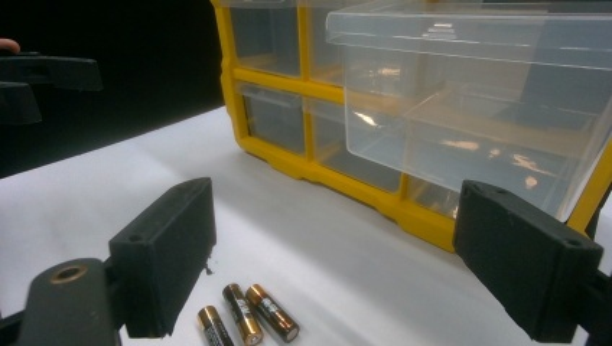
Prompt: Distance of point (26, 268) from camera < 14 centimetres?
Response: No

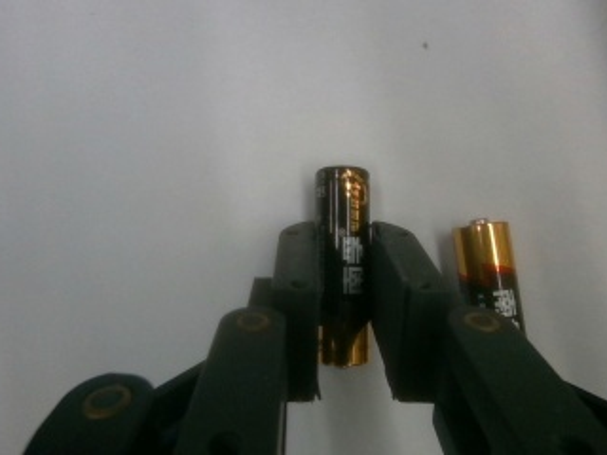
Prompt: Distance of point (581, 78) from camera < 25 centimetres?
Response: Yes

